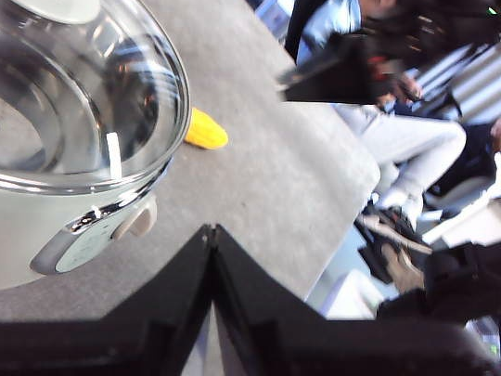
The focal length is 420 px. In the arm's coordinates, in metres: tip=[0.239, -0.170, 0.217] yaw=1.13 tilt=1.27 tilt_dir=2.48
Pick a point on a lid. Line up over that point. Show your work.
Lid: at (48, 85)
Going straight down, the gripper lands: below the picture
Error right in the picture ≈ -0.062 m
Error up in the picture ≈ 0.225 m
Picture right, in the arm's axes = (cos(yaw), sin(yaw)) = (cos(1.13), sin(1.13)) = (0.427, 0.904)
Picture up, in the arm's axes = (-sin(yaw), cos(yaw)) = (-0.904, 0.427)
Move = error right × picture right + error up × picture up = -0.062 × (0.427, 0.904) + 0.225 × (-0.904, 0.427) = (-0.230, 0.040) m
Goal = tip + move = (0.239, -0.170) + (-0.230, 0.040) = (0.009, -0.130) m
Distance to move = √((-0.230)² + 0.040²) = 0.233 m
Lined up before the move (within 0.02 m)? 0.233 ≥ 0.02, so no
